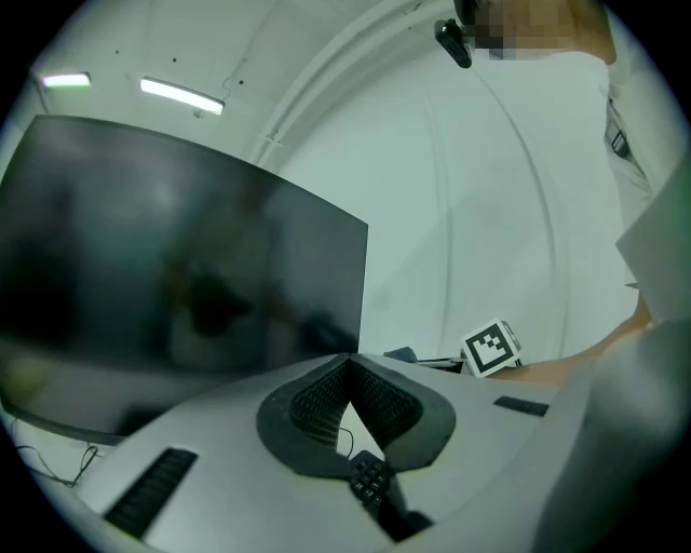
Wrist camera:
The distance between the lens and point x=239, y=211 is 16.2 cm.
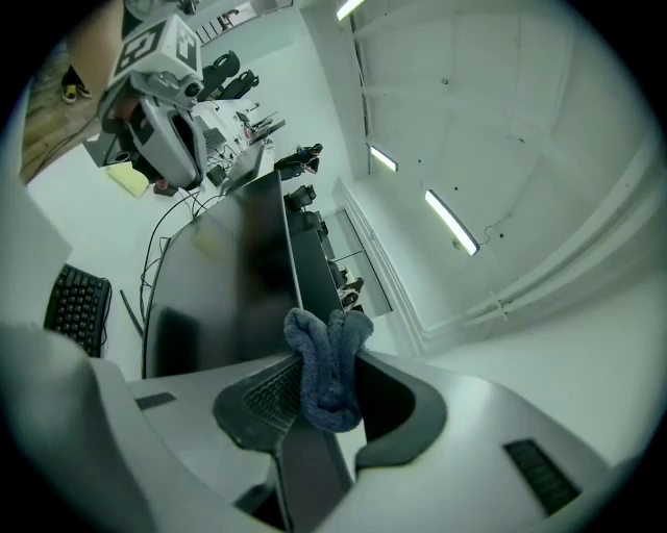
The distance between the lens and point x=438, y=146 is 195.7 cm.
